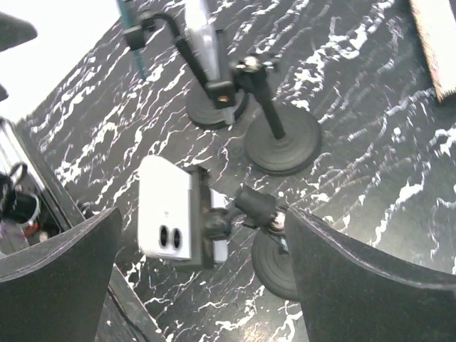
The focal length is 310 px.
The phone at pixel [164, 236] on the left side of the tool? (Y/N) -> Y
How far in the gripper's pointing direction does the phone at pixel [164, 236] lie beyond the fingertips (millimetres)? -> 20 mm
